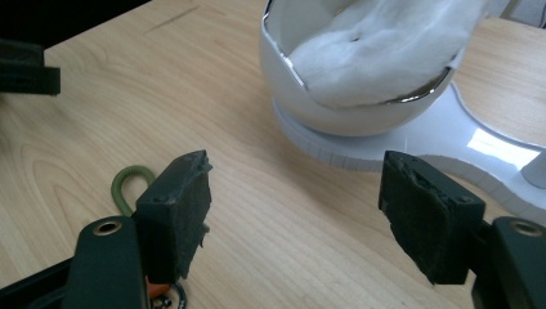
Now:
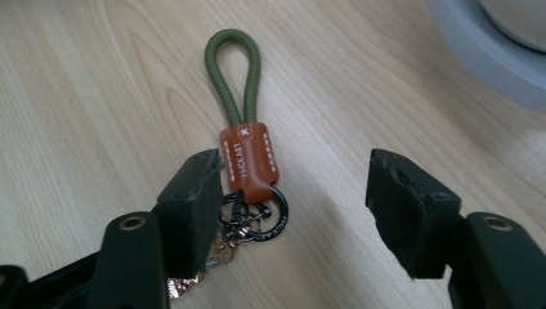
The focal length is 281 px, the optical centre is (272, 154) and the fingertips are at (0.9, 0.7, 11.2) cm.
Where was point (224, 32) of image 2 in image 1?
[128, 168]
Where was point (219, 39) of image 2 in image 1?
[124, 173]
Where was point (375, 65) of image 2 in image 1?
[242, 165]
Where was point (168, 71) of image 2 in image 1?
[84, 208]
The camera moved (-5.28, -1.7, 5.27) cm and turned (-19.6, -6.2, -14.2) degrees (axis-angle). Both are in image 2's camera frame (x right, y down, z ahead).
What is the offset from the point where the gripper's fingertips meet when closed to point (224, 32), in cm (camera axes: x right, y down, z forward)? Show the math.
Same point in image 1: (128, 168)
Lens distortion: small
Without the rotation = (128, 168) rotated by (19.6, 6.2, 14.2) degrees = (170, 39)
Disparity in x = 170 - 224 = -54 px
Pixels from centre = 170 - 272 = -102 px
Depth = (focal length × move right - pixels from centre × move ahead) / disparity = (281 × (-5.28) - (-102) × 5.27) / (-54) = (-1483.68 - (-537.54)) / (-54) = -946.14 / (-54) = 17.5 cm
Right of the camera = (x - centre x) × depth / focal length = (224 - 272) × 17.5 / 281 = -3.0 cm
Down from the camera = (y - centre y) × depth / focal length = (32 - 154) × 17.5 / 281 = -7.6 cm
From the fingertips = (right, down, depth) - fingertips = (-3.0, -7.6, 17.5) - (0.9, 0.7, 11.2) = (-3.9, -8.3, 6.3) cm
Between the fingers? no
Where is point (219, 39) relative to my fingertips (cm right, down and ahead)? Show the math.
Same point in image 1: (124, 173)
Lens distortion: small
Without the rotation = (124, 173) rotated by (19.6, 6.2, 14.2) degrees = (166, 43)
Disparity in x = 166 - 219 = -53 px
Pixels from centre = 166 - 272 = -106 px
Depth = (focal length × move right - pixels from centre × move ahead) / disparity = (281 × (-5.28) - (-106) × 5.27) / (-53) = (-1483.68 - (-558.62)) / (-53) = -925.06 / (-53) = 17.5 cm
Right of the camera = (x - centre x) × depth / focal length = (219 - 272) × 17.5 / 281 = -3.3 cm
Down from the camera = (y - centre y) × depth / focal length = (39 - 154) × 17.5 / 281 = -7.2 cm
From the fingertips = (right, down, depth) - fingertips = (-3.3, -7.2, 17.5) - (0.9, 0.7, 11.2) = (-4.2, -7.9, 6.3) cm
Between the fingers? no
